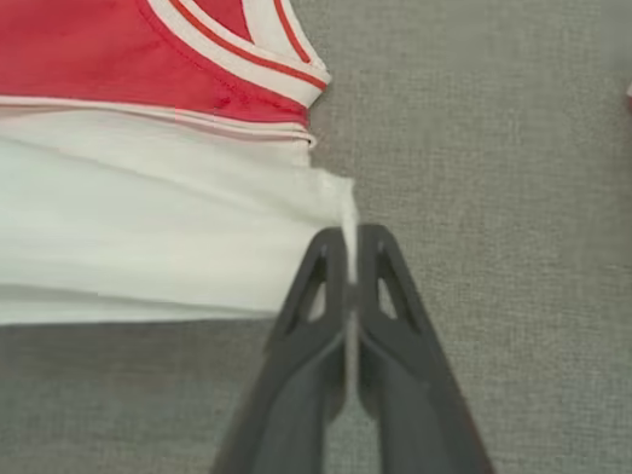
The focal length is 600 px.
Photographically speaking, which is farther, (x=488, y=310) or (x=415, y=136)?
(x=415, y=136)

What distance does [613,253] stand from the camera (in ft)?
0.785

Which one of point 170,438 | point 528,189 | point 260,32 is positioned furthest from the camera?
point 260,32

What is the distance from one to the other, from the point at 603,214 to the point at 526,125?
0.168ft

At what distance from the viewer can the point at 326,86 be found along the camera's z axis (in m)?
0.266

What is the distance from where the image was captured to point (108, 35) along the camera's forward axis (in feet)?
0.847

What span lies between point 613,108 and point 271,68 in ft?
0.522

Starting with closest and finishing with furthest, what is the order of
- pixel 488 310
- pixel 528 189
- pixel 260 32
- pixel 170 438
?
pixel 170 438, pixel 488 310, pixel 528 189, pixel 260 32

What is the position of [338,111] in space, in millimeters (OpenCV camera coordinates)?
(10, -55, 260)

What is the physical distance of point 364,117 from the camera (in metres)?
0.260

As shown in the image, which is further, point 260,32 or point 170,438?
point 260,32

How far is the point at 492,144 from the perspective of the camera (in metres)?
0.257

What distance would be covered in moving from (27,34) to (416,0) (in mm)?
183

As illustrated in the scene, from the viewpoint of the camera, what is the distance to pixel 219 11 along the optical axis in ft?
0.902

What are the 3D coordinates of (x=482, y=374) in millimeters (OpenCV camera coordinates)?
(61, 50, 219)

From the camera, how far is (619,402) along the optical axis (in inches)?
8.57

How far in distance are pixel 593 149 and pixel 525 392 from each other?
114 mm

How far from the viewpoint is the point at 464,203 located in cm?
24.5

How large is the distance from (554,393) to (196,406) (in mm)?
128

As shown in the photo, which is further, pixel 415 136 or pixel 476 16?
pixel 476 16

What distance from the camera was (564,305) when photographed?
23.0 centimetres

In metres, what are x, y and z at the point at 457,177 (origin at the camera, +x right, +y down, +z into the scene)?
(0.060, -0.025, 0.250)

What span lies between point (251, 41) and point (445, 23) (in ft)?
0.318
